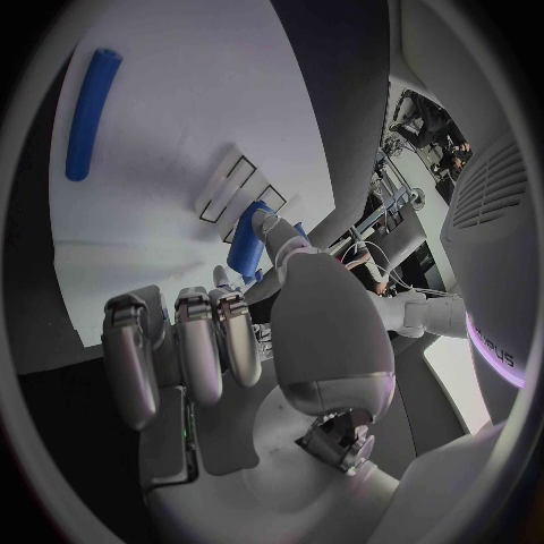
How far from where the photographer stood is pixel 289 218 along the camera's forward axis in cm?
22.4

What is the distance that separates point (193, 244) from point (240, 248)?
0.178 feet

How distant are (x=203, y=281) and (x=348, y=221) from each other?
19.32 inches

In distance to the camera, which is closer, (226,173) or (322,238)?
(226,173)

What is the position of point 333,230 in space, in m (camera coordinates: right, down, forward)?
(0.214, -0.108, 0.464)

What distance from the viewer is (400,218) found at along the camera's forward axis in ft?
3.578

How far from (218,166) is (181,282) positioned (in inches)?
5.79

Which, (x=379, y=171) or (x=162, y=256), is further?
(x=379, y=171)

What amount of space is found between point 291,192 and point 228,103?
0.120 metres

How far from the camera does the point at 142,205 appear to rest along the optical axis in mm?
83

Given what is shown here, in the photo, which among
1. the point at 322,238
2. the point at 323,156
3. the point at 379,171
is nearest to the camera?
the point at 323,156

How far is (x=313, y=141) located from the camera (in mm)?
128

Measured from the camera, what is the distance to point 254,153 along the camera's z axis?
108 millimetres

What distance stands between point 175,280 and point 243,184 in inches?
5.40

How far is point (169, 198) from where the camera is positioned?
95 millimetres

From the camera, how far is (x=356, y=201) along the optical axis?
362 mm

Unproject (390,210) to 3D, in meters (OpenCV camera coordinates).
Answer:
(1.193, -0.483, 1.162)

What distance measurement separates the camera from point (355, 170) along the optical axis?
0.224 m

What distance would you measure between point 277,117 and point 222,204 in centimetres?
7.2

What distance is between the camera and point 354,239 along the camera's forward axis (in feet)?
4.150

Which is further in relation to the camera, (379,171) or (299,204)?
(379,171)

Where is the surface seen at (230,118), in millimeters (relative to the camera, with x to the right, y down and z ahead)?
(-24, -79, 77)

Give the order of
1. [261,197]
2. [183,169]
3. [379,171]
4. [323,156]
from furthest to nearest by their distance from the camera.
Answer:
[379,171] > [323,156] > [261,197] > [183,169]
